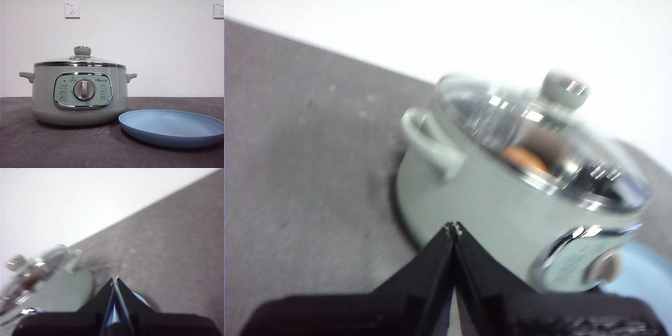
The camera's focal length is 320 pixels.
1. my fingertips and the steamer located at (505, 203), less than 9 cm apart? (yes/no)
No.
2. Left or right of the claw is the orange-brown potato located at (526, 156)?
Should be right.
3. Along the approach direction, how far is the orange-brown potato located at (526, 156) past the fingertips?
22.2 cm ahead.
